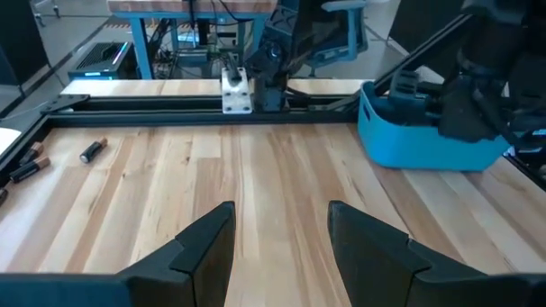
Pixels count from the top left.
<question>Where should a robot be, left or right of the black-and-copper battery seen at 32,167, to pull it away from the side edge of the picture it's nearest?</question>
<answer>right</answer>
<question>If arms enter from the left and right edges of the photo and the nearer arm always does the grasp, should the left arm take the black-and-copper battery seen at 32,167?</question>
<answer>yes</answer>
